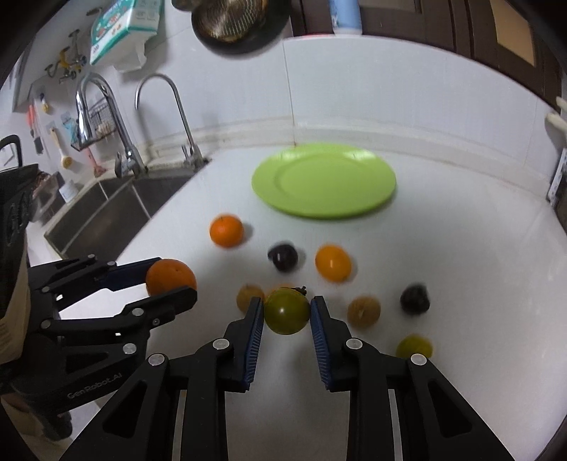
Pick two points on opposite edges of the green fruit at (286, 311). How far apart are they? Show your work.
Real size ≈ 2.8 cm
Endpoints: (286, 286), (287, 335)
Size in the image = √((287 - 286)² + (335 - 286)²) = 49 px
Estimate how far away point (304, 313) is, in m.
0.11
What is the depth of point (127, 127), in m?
0.54
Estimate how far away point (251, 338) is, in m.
0.08
